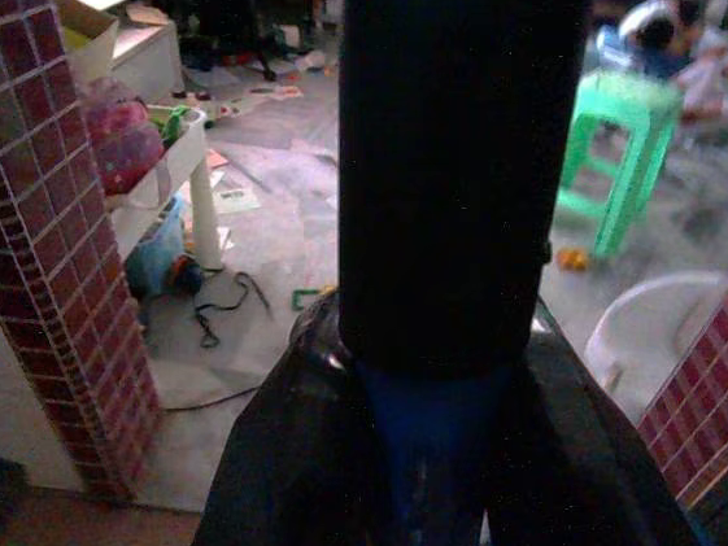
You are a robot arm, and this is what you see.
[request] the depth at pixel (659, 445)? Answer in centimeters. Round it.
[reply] about 84 cm
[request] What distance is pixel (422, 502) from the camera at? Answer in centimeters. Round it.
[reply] about 7 cm
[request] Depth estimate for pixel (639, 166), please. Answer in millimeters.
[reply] about 1318 mm
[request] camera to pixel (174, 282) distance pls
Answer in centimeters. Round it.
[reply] about 121 cm
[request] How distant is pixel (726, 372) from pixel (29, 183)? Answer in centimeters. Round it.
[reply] about 87 cm
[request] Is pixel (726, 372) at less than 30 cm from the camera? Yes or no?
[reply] no
